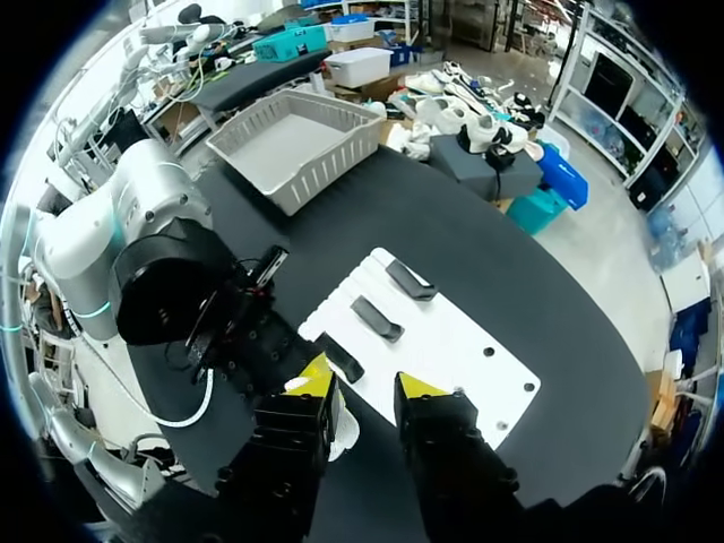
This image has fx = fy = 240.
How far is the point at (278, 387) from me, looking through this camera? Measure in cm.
approx. 13.1 centimetres
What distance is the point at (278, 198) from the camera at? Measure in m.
approx. 0.312 metres
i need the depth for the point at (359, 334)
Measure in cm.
approx. 28.6 centimetres
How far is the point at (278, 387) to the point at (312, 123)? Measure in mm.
approx. 562 millimetres
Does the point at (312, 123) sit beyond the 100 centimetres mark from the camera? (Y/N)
N
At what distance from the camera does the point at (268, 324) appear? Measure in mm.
approx. 138 millimetres
